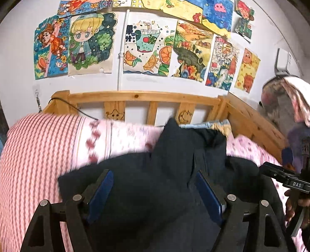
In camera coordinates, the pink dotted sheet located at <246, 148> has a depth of 17 in.
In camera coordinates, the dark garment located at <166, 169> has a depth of 9 in.
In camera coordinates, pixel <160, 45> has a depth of 24 in.
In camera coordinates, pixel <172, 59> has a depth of 26 in.
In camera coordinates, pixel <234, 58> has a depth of 29 in.
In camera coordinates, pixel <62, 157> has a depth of 7 in.
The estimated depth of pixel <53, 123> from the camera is 8 in.
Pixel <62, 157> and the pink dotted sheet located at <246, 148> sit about 24 in from each other.
